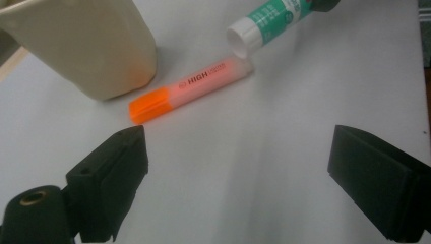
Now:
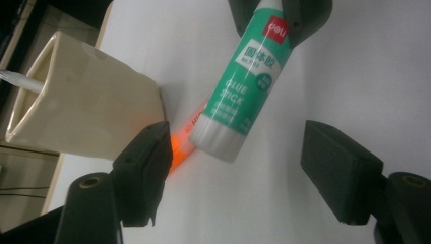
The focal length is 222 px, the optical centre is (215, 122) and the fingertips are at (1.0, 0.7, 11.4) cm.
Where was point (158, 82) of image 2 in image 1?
[156, 42]
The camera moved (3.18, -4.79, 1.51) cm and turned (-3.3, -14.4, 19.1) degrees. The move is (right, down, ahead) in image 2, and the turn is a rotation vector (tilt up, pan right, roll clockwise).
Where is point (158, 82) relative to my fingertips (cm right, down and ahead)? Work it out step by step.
Same point in image 1: (156, 42)
Lens distortion: small
Corrected for the turn = (156, 42) rotated by (3.3, 14.4, -19.1) degrees = (187, 46)
Shift in y = 46 − 82 = -36 px
Pixels from centre = 46 − 122 = -76 px
Depth = (focal length × move down − pixels from centre × move ahead) ÷ shift = (222 × (-4.79) − (-76) × 1.51) ÷ (-36) = (-1063.38 − (-114.76)) ÷ (-36) = -948.62 ÷ (-36) = 26.4 cm
Right of the camera ≈ -7.0 cm
Down from the camera ≈ -4.7 cm
Offset = (right, down, depth) − fingertips = (-7.0, -4.7, 26.4) − (1.0, 0.7, 11.4) = (-8.0, -5.4, 15.0) cm
If I closed now, would that point be between the fingertips? no
